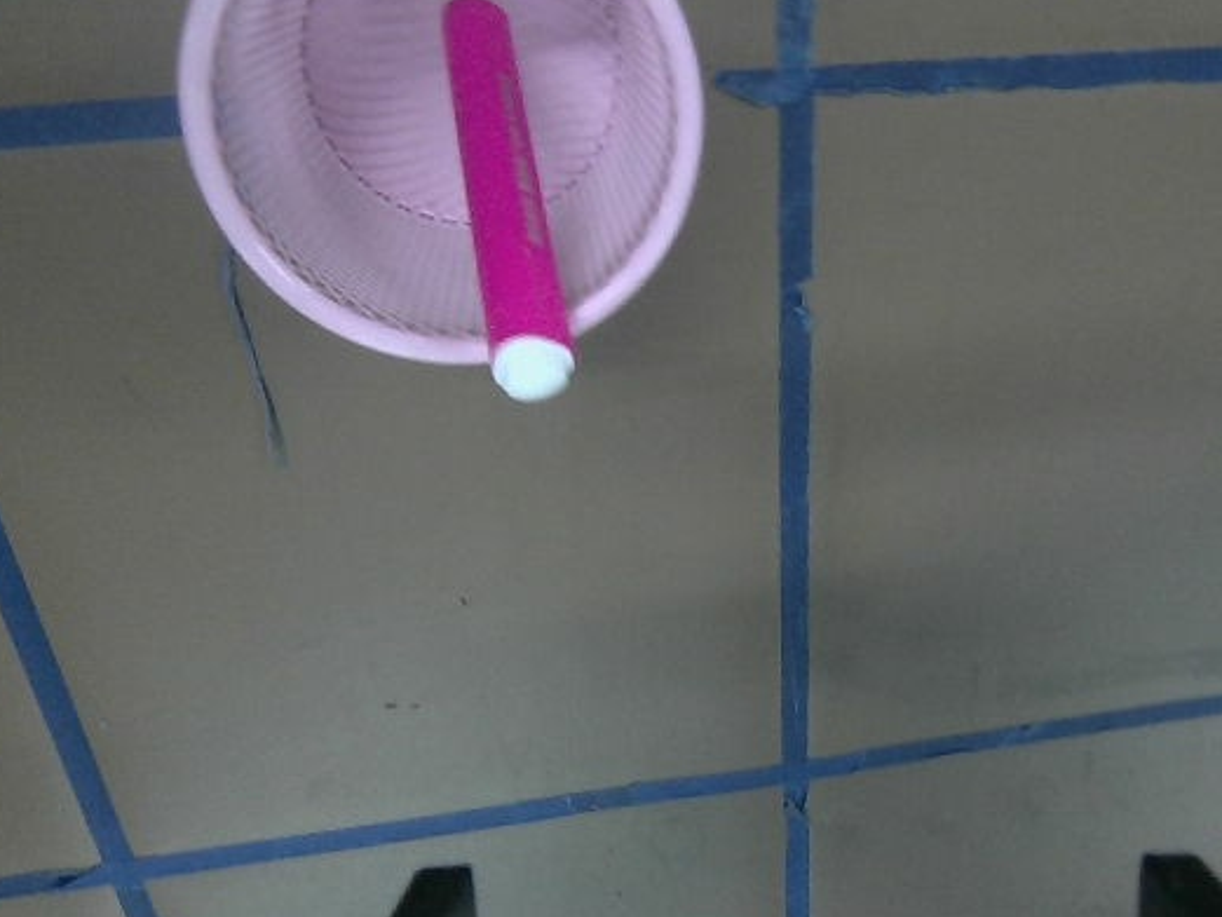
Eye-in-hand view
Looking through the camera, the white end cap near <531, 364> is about 19.6 centimetres away.
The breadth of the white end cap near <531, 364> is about 1.4 centimetres.
